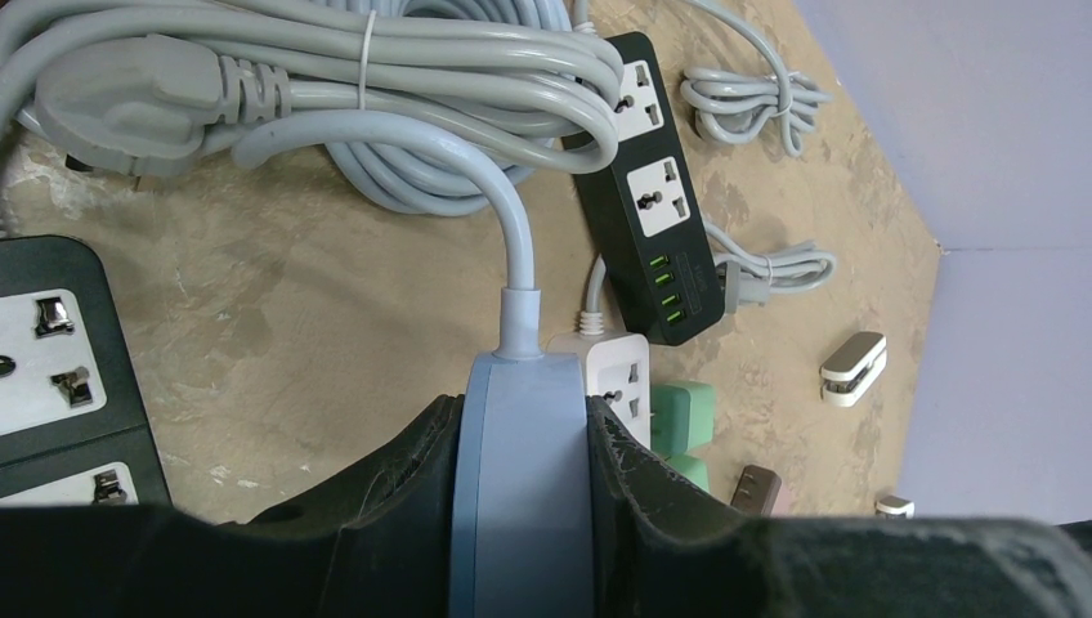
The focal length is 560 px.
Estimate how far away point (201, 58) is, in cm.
14.0
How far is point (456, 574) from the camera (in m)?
0.100
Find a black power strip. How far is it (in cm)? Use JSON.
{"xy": [639, 200], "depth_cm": 28.2}
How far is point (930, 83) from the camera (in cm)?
49.4
